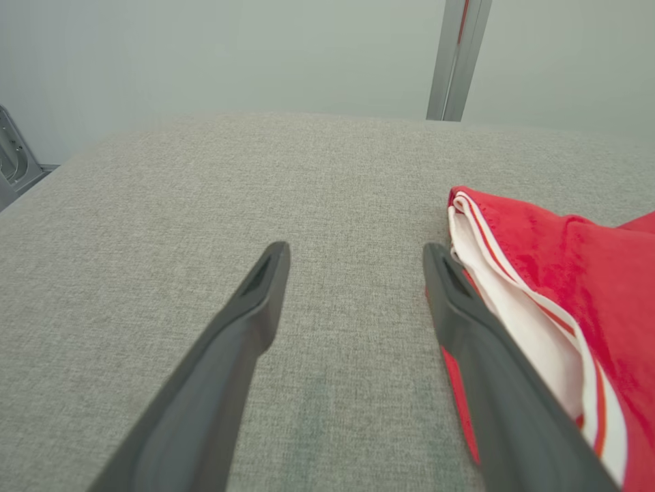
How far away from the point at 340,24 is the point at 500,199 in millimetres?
524

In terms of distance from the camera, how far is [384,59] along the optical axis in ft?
1.960

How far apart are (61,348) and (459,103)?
69.6 centimetres

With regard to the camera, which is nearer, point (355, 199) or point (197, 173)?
point (355, 199)

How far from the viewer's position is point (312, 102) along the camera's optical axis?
0.675 m

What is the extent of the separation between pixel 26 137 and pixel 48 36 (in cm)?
30.5

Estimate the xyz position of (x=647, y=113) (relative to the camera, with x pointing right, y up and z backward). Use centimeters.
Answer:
(63.0, 25.9, -58.3)

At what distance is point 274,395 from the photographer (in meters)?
0.149

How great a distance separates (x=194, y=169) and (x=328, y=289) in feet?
0.567

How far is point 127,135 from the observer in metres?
0.353

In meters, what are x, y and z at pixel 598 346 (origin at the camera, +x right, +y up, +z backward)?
(0.114, -0.042, -0.131)

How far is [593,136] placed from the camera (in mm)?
331

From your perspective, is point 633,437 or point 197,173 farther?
point 197,173

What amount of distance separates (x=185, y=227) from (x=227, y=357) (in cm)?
17.9

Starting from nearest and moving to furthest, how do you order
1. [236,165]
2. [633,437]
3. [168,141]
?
[633,437]
[236,165]
[168,141]

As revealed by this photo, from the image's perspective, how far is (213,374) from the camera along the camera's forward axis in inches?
2.62

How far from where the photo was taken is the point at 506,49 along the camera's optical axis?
0.554m

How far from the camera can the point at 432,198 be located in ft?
0.790

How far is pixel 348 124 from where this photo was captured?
1.129 feet

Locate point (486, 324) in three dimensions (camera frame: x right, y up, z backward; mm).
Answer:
(36, -18, -72)

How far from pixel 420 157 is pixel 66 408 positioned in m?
0.284

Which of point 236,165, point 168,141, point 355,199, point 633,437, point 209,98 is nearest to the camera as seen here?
point 633,437

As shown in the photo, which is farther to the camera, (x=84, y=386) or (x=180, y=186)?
(x=180, y=186)
